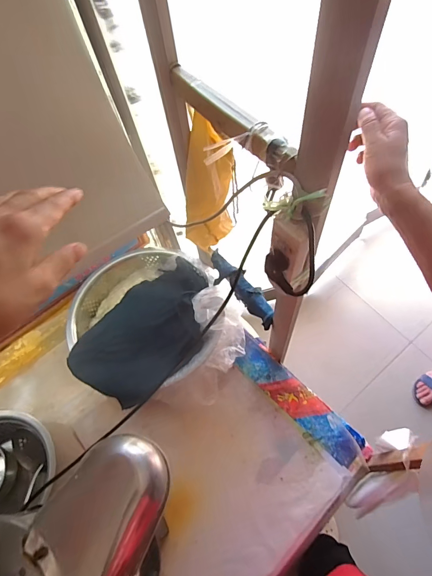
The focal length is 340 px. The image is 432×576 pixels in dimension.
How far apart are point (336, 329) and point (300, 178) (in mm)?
1229

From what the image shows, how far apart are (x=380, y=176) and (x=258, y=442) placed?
0.694 metres

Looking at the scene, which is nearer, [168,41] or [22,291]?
[22,291]

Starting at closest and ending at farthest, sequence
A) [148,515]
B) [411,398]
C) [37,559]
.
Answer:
[37,559] < [148,515] < [411,398]

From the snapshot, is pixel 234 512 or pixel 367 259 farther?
pixel 367 259

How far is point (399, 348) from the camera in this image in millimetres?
1452

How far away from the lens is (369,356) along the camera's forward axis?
4.798 ft

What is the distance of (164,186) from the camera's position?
926 millimetres

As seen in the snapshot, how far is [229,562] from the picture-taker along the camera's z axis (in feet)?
2.431

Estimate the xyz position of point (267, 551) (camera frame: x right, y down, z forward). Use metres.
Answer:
(0.115, 0.579, 0.742)

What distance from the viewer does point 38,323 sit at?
1.016 metres

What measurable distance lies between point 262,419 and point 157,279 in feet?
1.571

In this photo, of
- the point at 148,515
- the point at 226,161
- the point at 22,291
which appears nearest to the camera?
the point at 22,291

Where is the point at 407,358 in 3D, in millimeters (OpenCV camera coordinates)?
(830, 306, 1408)

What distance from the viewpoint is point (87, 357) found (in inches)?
35.17

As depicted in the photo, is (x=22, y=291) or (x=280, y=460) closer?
(x=22, y=291)

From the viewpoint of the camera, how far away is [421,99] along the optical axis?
171.8cm

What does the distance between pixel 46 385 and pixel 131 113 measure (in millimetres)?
755

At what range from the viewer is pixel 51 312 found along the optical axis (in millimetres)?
1031

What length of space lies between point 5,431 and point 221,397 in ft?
1.792

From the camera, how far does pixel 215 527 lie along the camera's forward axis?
0.775 m

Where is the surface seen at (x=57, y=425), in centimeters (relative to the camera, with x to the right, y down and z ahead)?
(-40.1, 34.9, 89.9)

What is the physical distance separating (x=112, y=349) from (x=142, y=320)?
107mm
